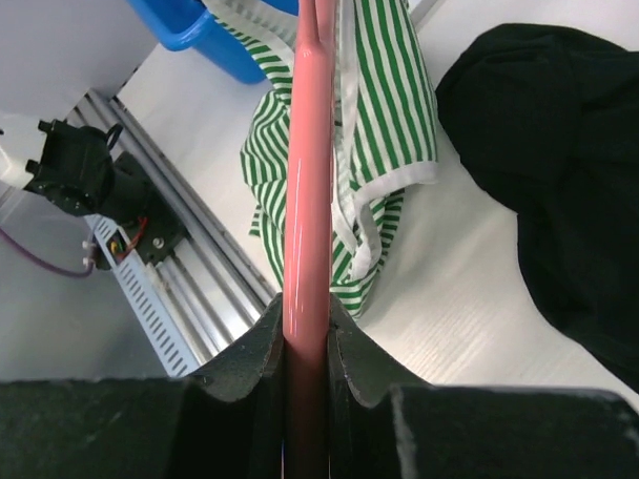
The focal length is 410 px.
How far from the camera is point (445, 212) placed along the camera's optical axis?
1.205ft

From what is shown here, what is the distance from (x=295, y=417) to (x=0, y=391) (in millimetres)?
71

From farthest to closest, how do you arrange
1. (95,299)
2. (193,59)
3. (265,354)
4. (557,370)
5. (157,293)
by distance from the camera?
1. (193,59)
2. (95,299)
3. (157,293)
4. (557,370)
5. (265,354)

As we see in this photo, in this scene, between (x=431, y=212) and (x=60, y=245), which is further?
(x=60, y=245)

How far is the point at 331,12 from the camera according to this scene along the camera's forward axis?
4.88 inches

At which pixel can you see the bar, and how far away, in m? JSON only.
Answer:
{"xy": [308, 148], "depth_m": 0.110}

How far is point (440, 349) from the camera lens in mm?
335

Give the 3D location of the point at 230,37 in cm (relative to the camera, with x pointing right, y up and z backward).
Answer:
(-9.6, 21.8, -44.3)

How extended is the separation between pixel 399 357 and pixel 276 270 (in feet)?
0.44

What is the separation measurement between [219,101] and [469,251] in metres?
0.39

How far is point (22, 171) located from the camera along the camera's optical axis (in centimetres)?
40.1

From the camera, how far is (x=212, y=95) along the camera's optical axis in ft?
1.85

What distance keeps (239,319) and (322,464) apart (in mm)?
351

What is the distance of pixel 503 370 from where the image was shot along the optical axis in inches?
12.22

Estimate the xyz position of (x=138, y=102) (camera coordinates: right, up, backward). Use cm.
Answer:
(-28.3, 21.4, -64.2)

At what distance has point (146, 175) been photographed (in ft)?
1.85

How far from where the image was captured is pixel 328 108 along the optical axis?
0.379 feet

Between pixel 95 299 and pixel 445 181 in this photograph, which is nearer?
pixel 445 181
